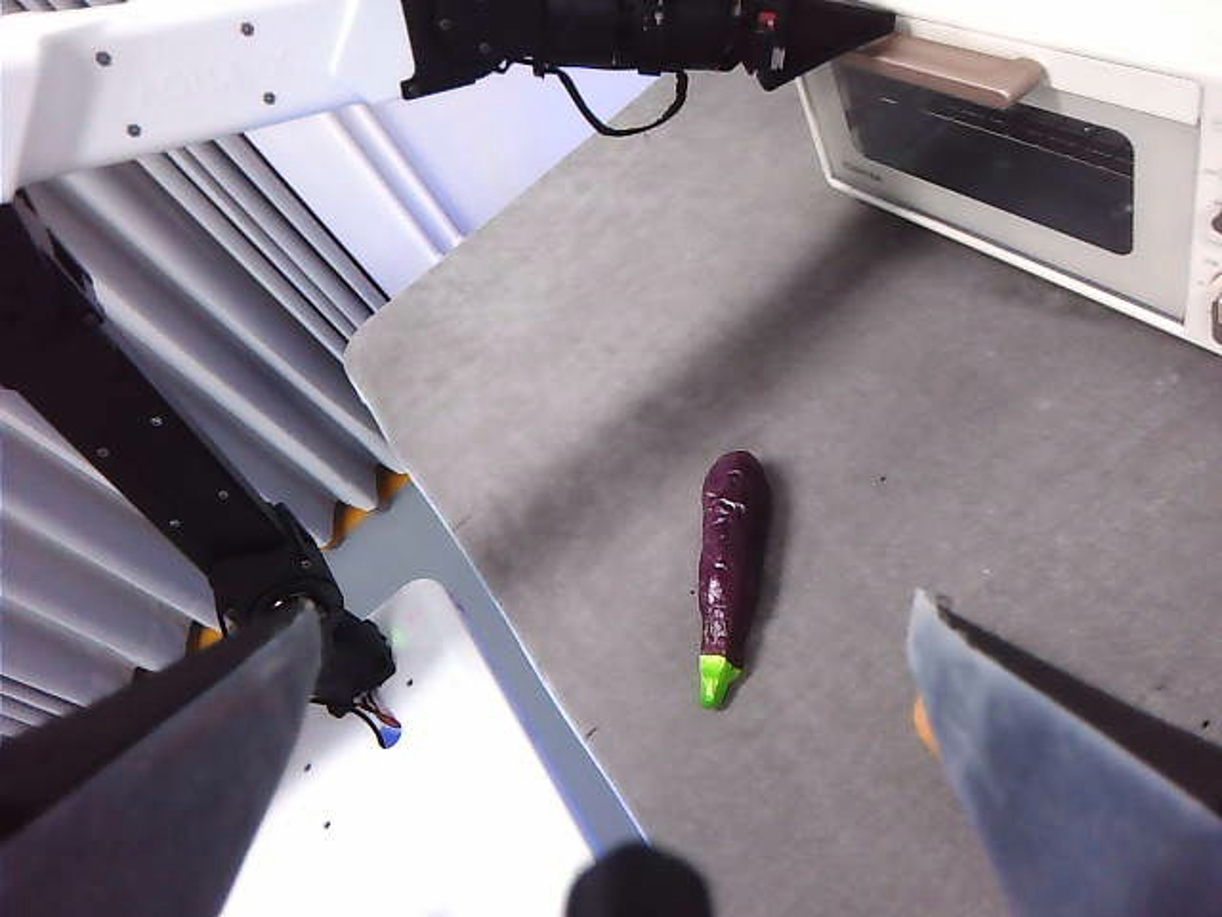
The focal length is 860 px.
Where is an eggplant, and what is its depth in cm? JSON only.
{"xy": [730, 562], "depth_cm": 53.0}
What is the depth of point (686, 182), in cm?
81.0
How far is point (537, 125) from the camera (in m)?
1.529
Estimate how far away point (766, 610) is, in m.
0.536
